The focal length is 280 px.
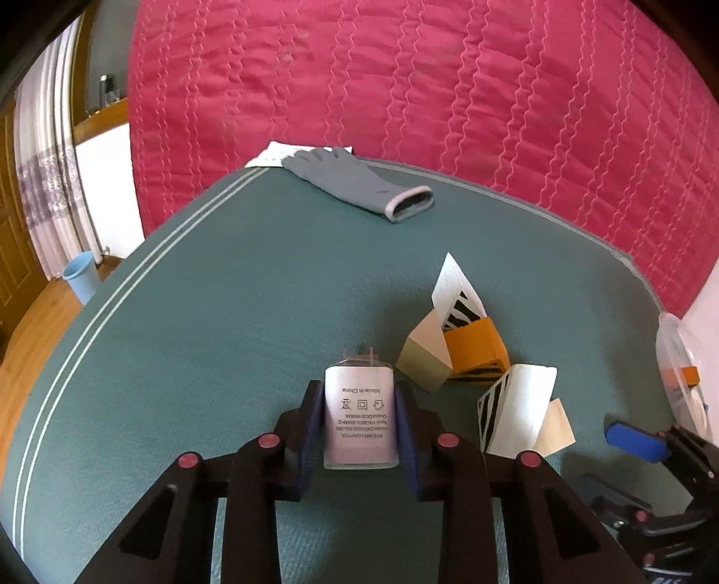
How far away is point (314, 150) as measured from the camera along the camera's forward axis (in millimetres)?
345

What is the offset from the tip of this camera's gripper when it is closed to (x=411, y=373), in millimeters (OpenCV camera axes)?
(27, -4, 15)

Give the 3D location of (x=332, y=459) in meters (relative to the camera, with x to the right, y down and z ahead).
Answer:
(-0.011, 0.057, 0.099)

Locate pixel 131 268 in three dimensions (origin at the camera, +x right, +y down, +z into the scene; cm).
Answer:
(-20.1, -4.1, 17.9)

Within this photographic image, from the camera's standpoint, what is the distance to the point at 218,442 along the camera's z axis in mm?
112

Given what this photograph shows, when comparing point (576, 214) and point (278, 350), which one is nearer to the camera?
point (278, 350)

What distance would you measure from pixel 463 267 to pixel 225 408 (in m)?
0.210

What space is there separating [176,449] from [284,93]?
1.657 ft

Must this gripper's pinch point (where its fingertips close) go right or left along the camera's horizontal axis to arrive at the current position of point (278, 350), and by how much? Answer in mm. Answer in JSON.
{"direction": "left", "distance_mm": 47}

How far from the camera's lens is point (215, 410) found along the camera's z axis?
12.2cm

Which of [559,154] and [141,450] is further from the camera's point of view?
[559,154]

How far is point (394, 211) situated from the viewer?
0.858 feet

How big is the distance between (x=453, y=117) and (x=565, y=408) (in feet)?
1.409

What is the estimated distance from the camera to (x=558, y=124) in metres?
0.295

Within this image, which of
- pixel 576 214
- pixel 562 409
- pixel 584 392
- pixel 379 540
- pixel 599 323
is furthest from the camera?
pixel 576 214

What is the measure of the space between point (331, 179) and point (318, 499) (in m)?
0.298

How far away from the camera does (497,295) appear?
8.27 inches

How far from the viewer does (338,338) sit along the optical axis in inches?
6.43

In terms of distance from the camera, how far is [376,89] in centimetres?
33.1

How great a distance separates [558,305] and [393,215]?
0.183 m

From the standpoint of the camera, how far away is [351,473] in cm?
11.3

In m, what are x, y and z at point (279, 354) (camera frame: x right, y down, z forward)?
(-0.046, 0.022, 0.151)

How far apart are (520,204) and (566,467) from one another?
41.4 cm

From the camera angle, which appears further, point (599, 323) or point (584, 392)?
point (599, 323)

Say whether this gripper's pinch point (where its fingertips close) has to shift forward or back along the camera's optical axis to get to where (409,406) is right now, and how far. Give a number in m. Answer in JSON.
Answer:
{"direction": "back", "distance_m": 0.033}

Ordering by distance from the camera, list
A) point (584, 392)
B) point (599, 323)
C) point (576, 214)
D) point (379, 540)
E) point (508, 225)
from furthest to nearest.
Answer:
point (576, 214) → point (508, 225) → point (599, 323) → point (584, 392) → point (379, 540)

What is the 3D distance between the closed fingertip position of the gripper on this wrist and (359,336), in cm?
4.2
